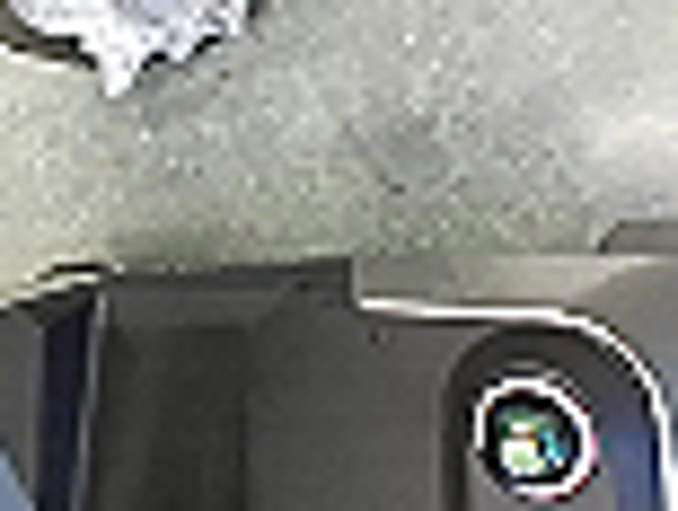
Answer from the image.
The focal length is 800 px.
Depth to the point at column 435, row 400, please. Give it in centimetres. The camera sees the point at column 435, row 400 at a depth of 39.4 centimetres.
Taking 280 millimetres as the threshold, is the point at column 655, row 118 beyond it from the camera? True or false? True
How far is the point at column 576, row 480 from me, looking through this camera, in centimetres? Looking through the camera, the point at column 576, row 480 is about 35.1 centimetres away.
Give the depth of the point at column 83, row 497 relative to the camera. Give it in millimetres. The point at column 83, row 497 lies at roughly 585 millimetres from the camera.
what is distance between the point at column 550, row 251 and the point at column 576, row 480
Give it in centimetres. A string stretched from the point at column 550, row 251 to the point at column 576, row 480 would measure 31.1 centimetres.
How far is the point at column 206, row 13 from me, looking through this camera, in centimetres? In camera coordinates, the point at column 206, row 13 has a depth of 73.8 centimetres.
